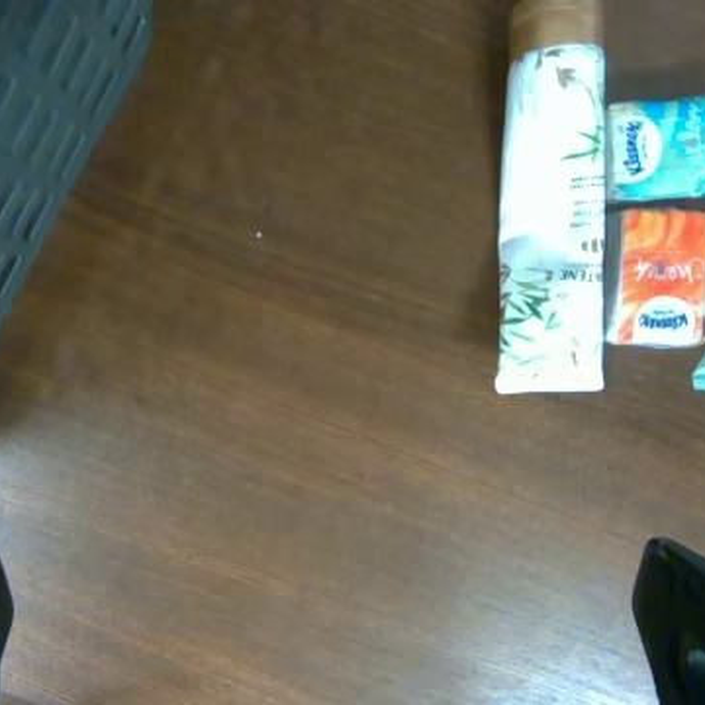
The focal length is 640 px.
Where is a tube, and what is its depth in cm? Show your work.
Pixel: (557, 196)
Endpoints: (500, 197), (604, 197)
Size in the image = 604 - 500 = 104 px
Physical size ≈ 5.3 cm
Distance = focal length * physical size / size in the image = 640 * 5.3 / 104 = 32.6 cm
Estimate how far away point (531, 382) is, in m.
0.348
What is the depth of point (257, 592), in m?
0.391
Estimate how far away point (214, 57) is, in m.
0.373
